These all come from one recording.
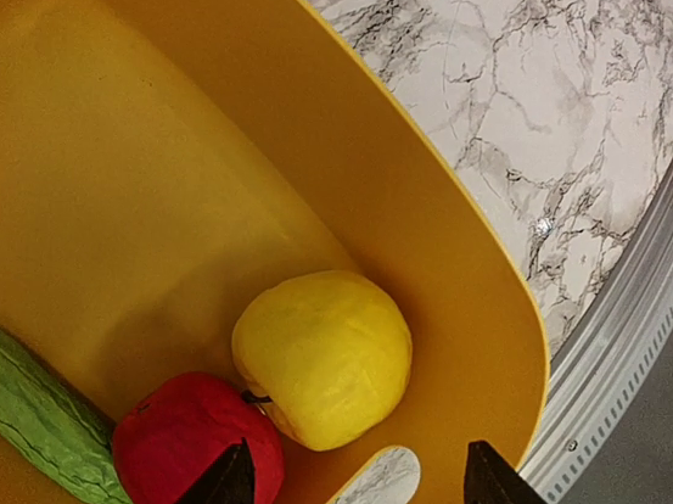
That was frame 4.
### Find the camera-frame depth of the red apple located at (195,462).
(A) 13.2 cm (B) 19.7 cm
A

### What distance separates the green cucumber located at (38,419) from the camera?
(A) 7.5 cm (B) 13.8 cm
B

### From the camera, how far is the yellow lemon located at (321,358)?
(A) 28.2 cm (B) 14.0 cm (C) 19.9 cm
B

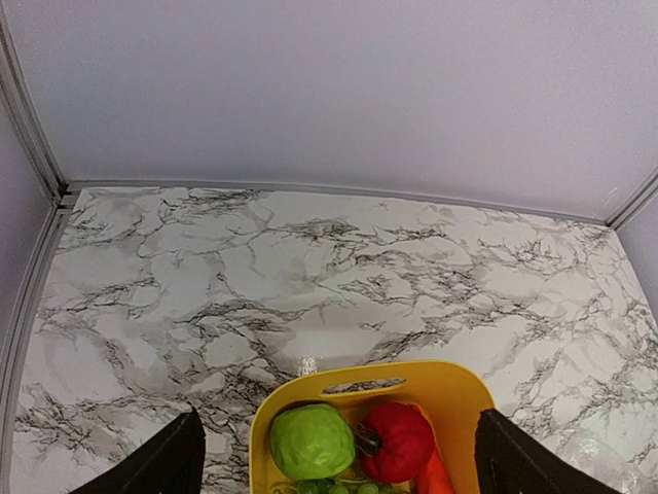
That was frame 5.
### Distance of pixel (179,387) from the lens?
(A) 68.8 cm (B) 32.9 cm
B

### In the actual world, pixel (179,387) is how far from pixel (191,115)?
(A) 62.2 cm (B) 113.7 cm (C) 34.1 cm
C

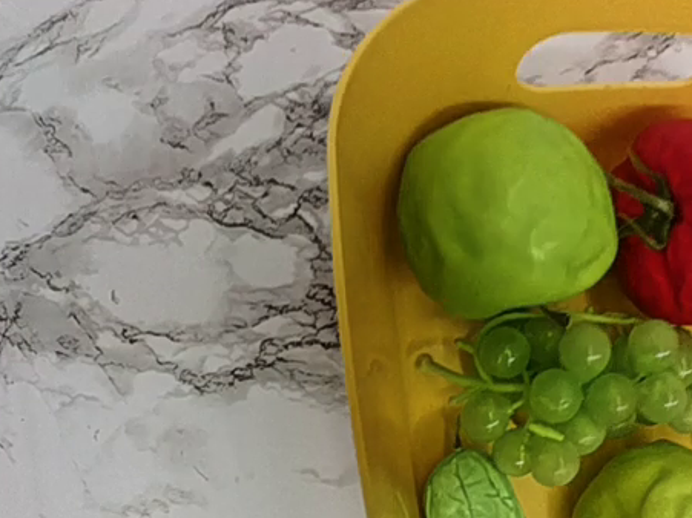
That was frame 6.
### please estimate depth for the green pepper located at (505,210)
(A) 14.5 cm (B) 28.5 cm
A

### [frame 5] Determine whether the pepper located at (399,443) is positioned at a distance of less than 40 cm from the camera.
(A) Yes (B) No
A

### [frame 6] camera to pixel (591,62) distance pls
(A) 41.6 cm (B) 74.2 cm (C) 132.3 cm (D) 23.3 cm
D

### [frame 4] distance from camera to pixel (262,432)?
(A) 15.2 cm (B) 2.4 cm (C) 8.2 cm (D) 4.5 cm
A

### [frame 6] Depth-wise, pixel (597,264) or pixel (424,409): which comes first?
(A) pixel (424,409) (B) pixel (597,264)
B

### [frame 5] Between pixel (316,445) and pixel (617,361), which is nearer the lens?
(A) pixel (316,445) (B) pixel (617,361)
A

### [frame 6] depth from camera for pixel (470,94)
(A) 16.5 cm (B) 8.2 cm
A

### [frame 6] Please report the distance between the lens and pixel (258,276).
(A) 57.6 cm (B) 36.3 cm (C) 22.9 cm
C

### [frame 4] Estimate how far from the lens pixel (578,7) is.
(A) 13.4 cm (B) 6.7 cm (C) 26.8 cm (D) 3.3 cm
C

